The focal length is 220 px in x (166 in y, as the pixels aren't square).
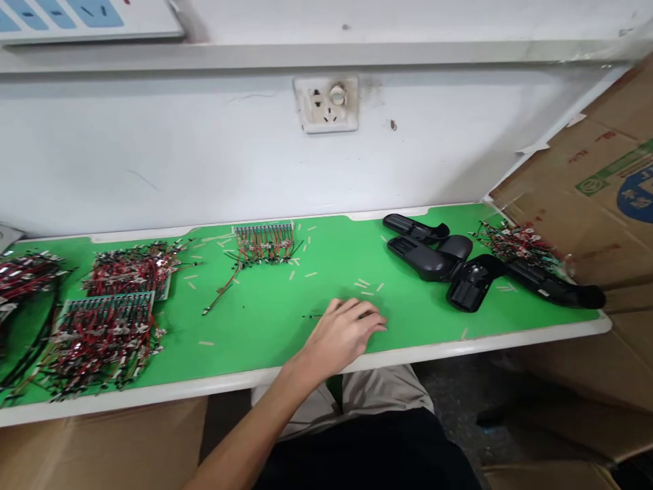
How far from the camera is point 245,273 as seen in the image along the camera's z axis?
421 millimetres

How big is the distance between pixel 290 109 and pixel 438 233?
38.0 cm

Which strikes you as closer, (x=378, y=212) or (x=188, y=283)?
(x=188, y=283)

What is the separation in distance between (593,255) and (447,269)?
243mm

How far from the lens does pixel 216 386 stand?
30.3cm

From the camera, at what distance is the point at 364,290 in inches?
14.87

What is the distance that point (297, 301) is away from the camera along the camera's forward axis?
1.244 feet

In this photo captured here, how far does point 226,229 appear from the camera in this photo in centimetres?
49.6

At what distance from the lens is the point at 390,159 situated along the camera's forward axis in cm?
40.2

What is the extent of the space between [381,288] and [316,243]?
0.18m

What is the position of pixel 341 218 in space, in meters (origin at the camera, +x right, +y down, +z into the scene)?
(0.037, -0.081, 0.499)

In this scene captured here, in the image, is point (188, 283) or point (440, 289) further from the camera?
point (188, 283)

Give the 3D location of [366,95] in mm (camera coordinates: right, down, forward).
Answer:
(58, -283, 299)

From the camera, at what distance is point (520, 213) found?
433mm

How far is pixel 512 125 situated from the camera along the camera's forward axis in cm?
34.9

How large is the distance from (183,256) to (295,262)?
0.743ft

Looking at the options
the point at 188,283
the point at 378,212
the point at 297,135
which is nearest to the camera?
the point at 297,135

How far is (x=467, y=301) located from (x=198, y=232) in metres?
0.55

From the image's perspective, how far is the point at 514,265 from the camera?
358mm

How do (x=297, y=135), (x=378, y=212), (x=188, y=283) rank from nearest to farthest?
(x=297, y=135)
(x=188, y=283)
(x=378, y=212)

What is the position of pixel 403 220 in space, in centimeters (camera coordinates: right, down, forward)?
(16.7, -6.9, 44.8)

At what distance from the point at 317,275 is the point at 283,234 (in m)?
0.14
